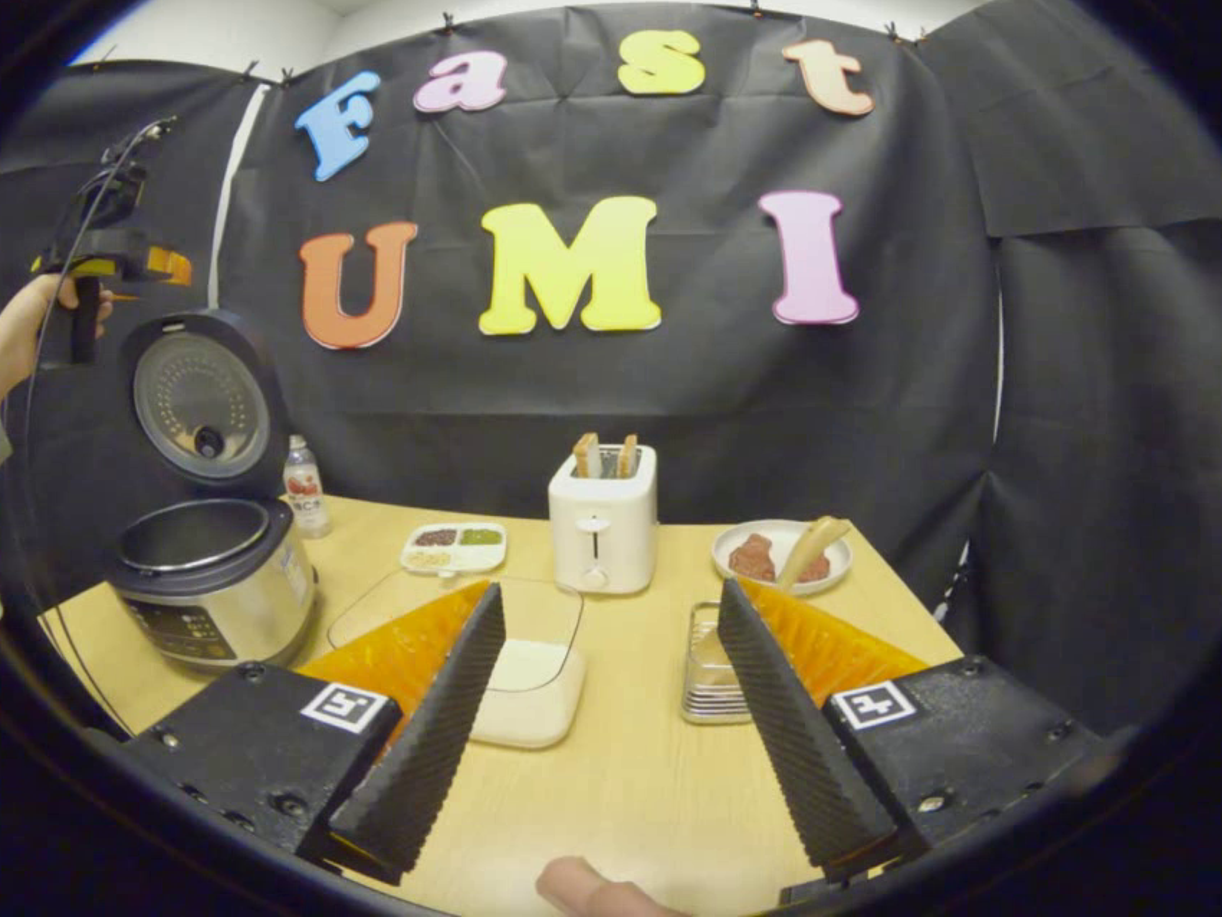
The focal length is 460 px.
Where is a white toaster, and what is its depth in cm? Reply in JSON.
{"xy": [603, 509], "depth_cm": 52.7}
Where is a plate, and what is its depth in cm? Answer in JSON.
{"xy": [781, 531], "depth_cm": 68.1}
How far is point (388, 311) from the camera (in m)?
0.855
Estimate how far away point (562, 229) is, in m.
0.837
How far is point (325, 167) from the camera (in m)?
0.794
